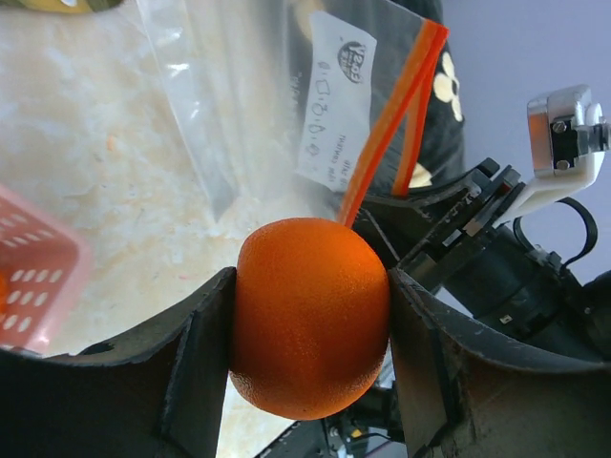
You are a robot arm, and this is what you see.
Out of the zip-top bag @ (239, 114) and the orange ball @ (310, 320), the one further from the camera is the zip-top bag.
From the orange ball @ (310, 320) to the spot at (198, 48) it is 40.5 cm.
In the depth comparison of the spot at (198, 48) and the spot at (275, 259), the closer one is the spot at (275, 259).
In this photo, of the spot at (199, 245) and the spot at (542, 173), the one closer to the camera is the spot at (542, 173).
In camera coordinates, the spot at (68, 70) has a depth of 29.7 cm.
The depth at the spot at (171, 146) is 37.5 cm.
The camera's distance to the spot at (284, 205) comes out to 52.7 cm.
